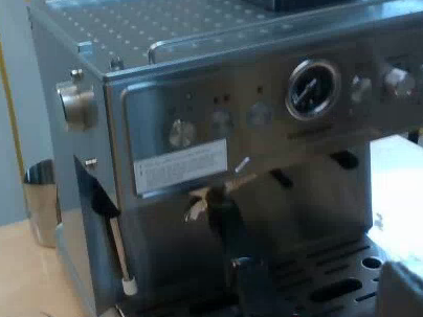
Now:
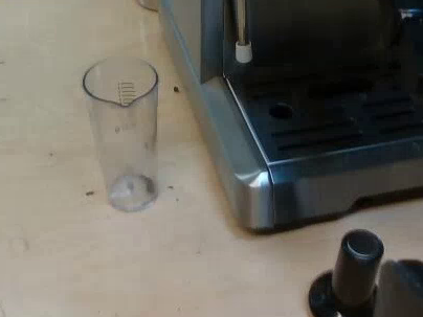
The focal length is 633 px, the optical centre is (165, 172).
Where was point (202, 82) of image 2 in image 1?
[98, 314]
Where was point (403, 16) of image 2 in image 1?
[234, 264]
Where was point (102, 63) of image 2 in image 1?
out of view
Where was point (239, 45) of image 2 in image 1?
[124, 281]
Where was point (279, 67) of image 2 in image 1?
[162, 292]
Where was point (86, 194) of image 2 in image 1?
out of view
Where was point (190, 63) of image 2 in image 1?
[86, 297]
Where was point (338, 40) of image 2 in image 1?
[207, 262]
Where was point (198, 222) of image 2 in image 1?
out of view
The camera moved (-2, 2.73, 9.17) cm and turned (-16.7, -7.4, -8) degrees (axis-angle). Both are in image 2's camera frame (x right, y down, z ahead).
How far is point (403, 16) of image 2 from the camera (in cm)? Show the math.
Same point in image 1: (234, 264)
Lens distortion: small
Without the rotation = (234, 264) rotated by (16.7, 7.4, 8) degrees = (318, 93)
Disparity in x = 318 - 403 = -85 px
Pixels from centre = 318 - 165 = 153 px
Depth = (focal length × move right - pixels from centre × move ahead) / disparity = (633 × (-2) - 153 × 9.17) / (-85) = (-1266 - 1403.01) / (-85) = -2669.01 / (-85) = 31.4 cm
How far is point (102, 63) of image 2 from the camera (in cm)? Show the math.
Same point in image 1: out of view, so can't triangulate
Estimated depth ≈ 44.5 cm
